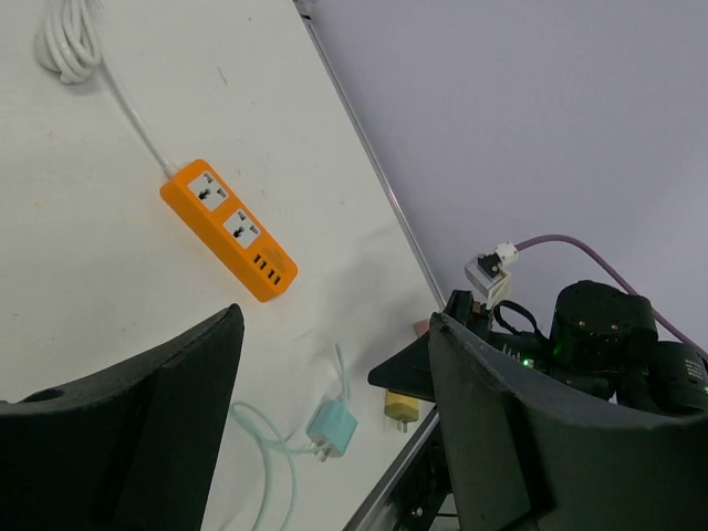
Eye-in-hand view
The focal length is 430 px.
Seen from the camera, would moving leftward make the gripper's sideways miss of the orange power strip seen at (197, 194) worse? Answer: no
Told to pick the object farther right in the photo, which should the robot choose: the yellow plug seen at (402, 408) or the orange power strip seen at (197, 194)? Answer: the yellow plug
